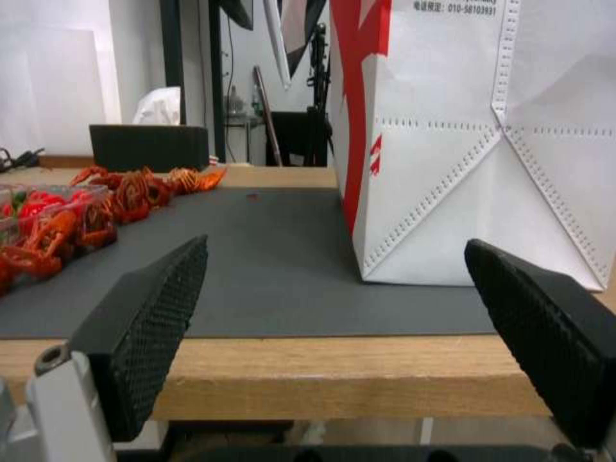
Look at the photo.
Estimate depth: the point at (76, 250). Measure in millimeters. ~306mm
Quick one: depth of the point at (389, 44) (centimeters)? ~21.4cm
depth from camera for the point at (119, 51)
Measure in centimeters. ~77.0cm
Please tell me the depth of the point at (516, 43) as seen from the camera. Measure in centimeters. ~21.4cm
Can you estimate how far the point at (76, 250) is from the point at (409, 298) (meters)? ~0.314m
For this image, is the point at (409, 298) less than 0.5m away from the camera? yes
